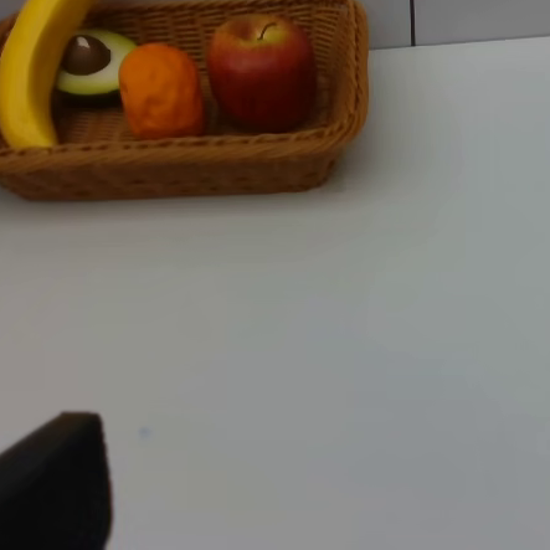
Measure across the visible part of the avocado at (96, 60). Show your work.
Physical size ≈ 6.2 cm
Edges: (82, 103), (106, 31)
Size in the image = sqrt((106 - 82)^2 + (103 - 31)^2) = 76 px
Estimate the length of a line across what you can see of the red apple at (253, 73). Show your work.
Physical size ≈ 7.8 cm
Edges: (209, 73), (315, 73)
Size in the image = 315 - 209 = 106 px
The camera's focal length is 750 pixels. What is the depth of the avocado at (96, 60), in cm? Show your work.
Distance = focal length * physical size / size in the image = 750 * 6.2 / 76 = 61.2 cm
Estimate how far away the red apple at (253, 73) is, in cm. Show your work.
Distance = focal length * physical size / size in the image = 750 * 7.8 / 106 = 55.2 cm
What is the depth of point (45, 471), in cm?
9.8
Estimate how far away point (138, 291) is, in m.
0.495
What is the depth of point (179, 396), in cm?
43.7
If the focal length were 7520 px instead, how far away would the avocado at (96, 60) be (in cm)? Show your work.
Distance = focal length * physical size / size in the image = 7520 * 6.2 / 76 = 613.5 cm
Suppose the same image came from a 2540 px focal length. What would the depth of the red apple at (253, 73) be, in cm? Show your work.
Distance = focal length * physical size / size in the image = 2540 * 7.8 / 106 = 186.9 cm
